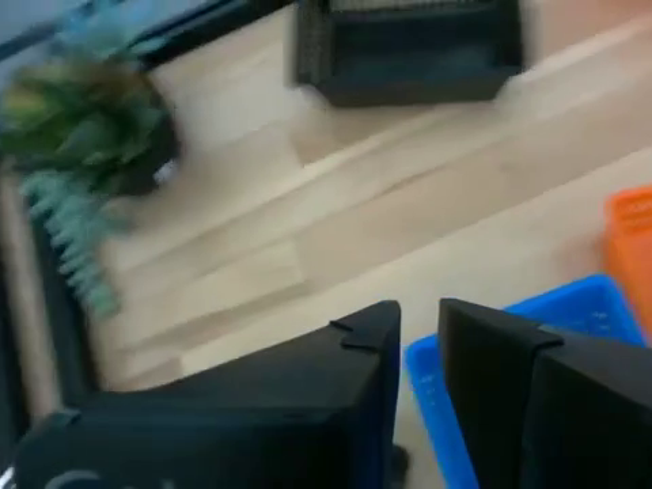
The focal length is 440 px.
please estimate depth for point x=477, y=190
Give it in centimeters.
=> About 30.2 centimeters
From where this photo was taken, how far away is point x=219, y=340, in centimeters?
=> About 30.7 centimeters
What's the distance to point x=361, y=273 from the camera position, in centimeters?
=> About 30.0 centimeters
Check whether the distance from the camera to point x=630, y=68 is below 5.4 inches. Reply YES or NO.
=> NO
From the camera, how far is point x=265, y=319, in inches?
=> About 12.0 inches
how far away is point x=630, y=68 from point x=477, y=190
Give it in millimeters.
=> About 153 millimeters
